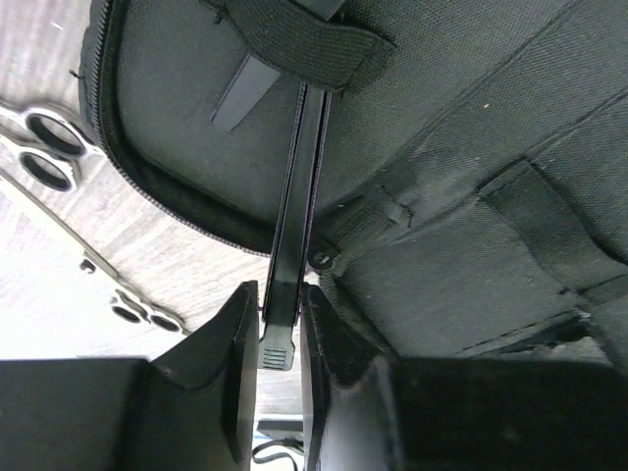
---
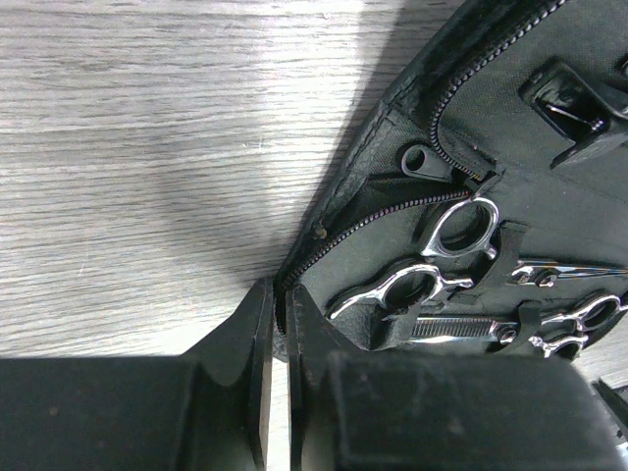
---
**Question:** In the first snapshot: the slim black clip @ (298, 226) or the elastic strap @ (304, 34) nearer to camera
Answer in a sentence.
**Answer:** In the depth comparison of the slim black clip @ (298, 226) and the elastic strap @ (304, 34), the closer one is the elastic strap.

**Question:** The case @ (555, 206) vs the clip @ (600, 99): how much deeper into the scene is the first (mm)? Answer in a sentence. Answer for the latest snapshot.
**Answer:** The depth gap between the clip @ (600, 99) and the farther case @ (555, 206) is 62 mm.

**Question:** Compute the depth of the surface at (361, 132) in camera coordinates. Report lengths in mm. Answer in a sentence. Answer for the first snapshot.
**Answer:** The camera is separated from the surface at (361, 132) by 118 mm.

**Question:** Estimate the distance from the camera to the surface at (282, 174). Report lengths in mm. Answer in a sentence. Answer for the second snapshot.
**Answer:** From the lens, the surface at (282, 174) is about 125 mm away.

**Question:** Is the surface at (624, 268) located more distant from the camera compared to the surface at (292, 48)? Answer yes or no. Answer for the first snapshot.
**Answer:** Yes.

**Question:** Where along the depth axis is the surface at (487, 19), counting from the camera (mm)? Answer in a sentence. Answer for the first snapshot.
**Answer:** The distance between the lens and the surface at (487, 19) is 91 mm.

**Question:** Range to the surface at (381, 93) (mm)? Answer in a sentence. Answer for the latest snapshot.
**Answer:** The distance from the camera to the surface at (381, 93) comes out to 122 mm.

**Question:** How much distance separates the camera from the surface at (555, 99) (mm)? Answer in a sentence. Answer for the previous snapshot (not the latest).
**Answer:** In camera coordinates, the surface at (555, 99) has a depth of 100 mm.

